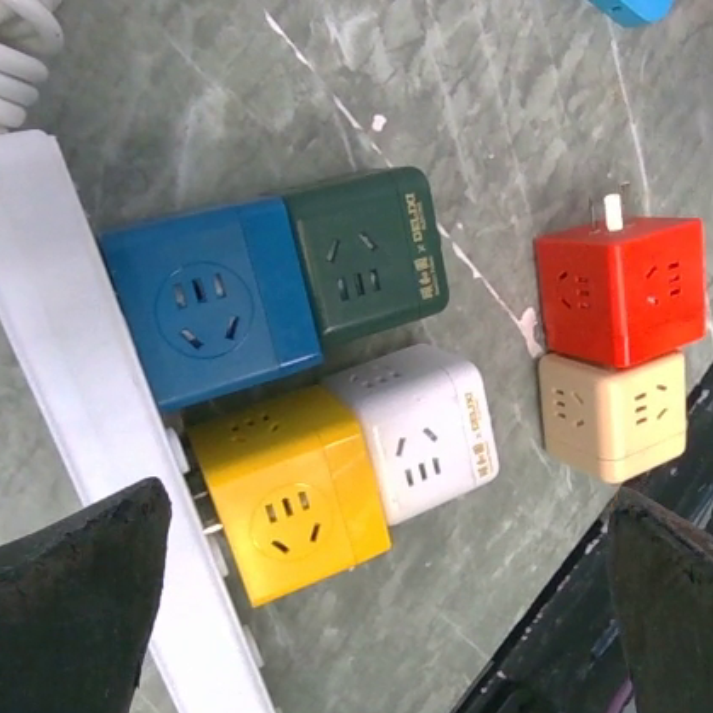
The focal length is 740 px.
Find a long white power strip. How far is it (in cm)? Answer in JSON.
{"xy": [7, 182], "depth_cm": 18.9}
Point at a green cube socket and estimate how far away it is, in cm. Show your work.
Location: (363, 216)
Edges: (352, 176), (391, 327)
Size in pixels = sqrt((391 - 352)^2 + (327 - 176)^2) = 156 px
Actual size ≈ 5.6 cm
Depth = focal length * actual size / size in pixels = 740 * 5.6 / 156 = 26.6 cm
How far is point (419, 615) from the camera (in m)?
0.395
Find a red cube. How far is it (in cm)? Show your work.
Location: (623, 279)
Edges: (542, 301), (703, 286)
Size in pixels = sqrt((703 - 542)^2 + (301 - 286)^2) = 162 px
Actual size ≈ 7.7 cm
Depth = focal length * actual size / size in pixels = 740 * 7.7 / 162 = 35.2 cm
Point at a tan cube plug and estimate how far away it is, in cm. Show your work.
Location: (613, 412)
Edges: (544, 419), (685, 417)
Size in pixels = sqrt((685 - 544)^2 + (419 - 417)^2) = 141 px
Actual size ≈ 7.1 cm
Depth = focal length * actual size / size in pixels = 740 * 7.1 / 141 = 37.3 cm
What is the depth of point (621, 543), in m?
0.136
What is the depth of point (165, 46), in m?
0.271
